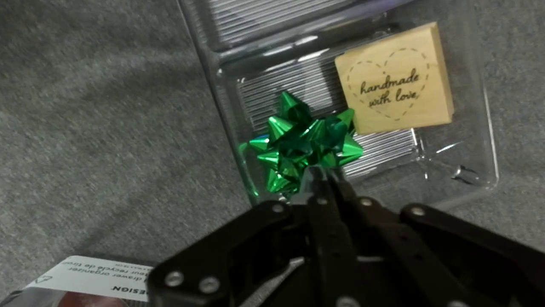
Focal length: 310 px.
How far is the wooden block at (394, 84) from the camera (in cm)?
17.0
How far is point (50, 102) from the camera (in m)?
0.192
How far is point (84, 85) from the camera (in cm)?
19.2
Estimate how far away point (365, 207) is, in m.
0.124
